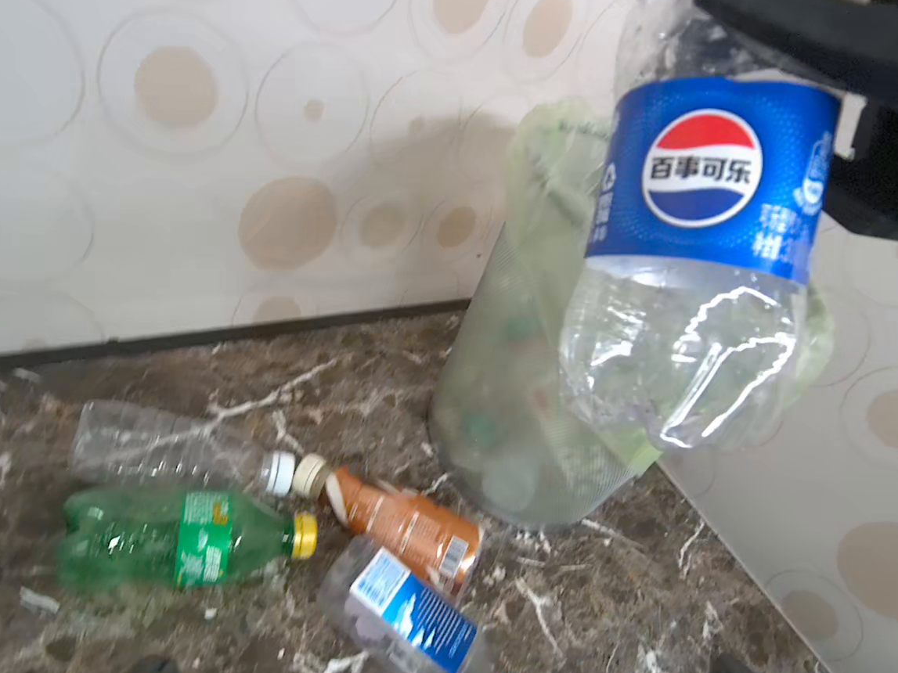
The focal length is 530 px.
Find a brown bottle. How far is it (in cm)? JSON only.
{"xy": [432, 538], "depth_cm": 41.2}
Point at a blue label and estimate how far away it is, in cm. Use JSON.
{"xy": [719, 156], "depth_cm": 12.4}
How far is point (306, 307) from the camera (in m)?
0.626
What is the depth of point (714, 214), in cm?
12.6
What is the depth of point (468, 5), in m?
0.465
